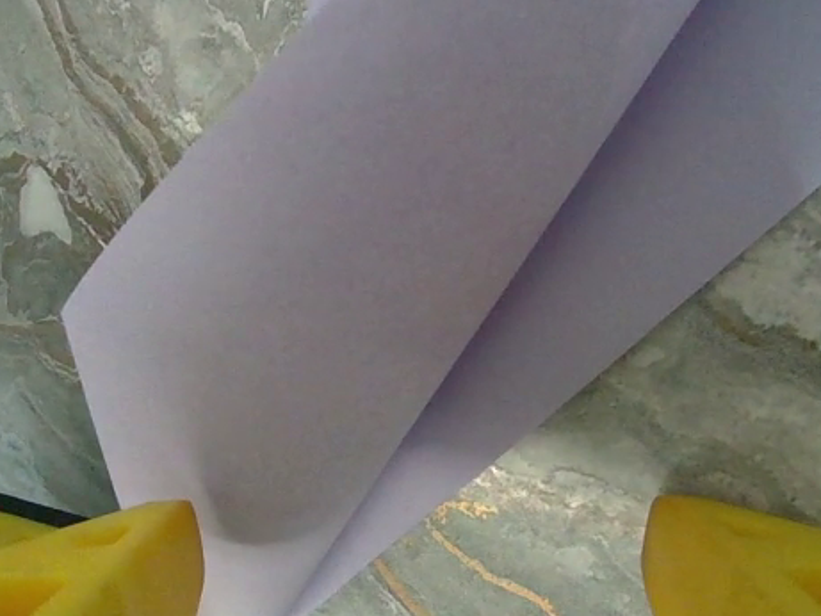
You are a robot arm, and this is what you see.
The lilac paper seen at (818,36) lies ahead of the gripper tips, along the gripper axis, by 0.8 cm.
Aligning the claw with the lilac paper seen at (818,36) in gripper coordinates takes 4.2 cm right and 6.3 cm up.
